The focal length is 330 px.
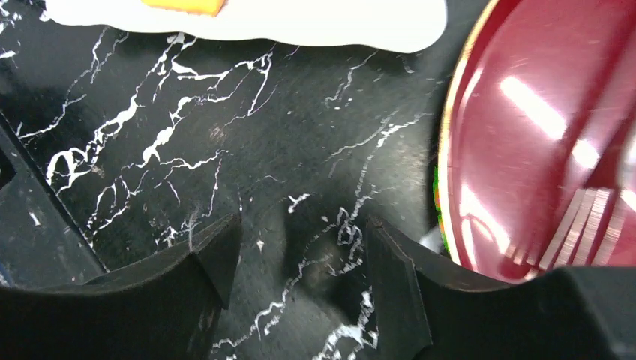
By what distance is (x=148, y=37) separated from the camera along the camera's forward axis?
0.729 feet

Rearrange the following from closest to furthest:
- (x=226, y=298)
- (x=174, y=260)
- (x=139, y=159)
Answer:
(x=174, y=260) < (x=226, y=298) < (x=139, y=159)

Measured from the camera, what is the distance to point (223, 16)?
201mm

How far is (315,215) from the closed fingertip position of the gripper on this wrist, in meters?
0.044

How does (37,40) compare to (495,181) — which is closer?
(495,181)

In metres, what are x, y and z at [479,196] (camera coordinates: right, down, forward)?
(0.086, 0.007, 0.173)

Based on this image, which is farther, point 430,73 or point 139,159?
point 139,159

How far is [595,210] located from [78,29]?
0.333 m

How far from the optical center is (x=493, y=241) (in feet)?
0.560

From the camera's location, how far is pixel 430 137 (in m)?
0.183

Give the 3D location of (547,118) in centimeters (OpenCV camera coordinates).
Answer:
(12.1, -3.4, 17.0)

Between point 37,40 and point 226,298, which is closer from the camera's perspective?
point 226,298

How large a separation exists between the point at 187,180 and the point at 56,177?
0.104 metres

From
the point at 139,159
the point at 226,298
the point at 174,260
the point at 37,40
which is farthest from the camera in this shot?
the point at 37,40

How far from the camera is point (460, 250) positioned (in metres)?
0.160

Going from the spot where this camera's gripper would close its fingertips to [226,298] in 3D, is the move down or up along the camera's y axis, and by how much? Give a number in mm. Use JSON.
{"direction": "down", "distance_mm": 27}

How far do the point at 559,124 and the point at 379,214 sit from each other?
0.105 meters

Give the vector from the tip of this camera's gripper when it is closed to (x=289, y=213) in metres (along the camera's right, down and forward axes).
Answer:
(-0.009, 0.000, 0.047)

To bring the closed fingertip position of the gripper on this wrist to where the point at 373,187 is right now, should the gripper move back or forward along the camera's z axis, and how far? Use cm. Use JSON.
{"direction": "forward", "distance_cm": 3.8}

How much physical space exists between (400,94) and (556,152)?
87 millimetres

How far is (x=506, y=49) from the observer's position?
175mm

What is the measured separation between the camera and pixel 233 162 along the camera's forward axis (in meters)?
0.205

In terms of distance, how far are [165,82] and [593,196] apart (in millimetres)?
248

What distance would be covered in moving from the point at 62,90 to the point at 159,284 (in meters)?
0.238

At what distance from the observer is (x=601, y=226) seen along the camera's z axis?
13.2 cm

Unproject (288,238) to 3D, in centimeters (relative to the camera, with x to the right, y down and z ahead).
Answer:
(-1.8, 3.3, 19.6)

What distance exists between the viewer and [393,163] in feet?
0.611
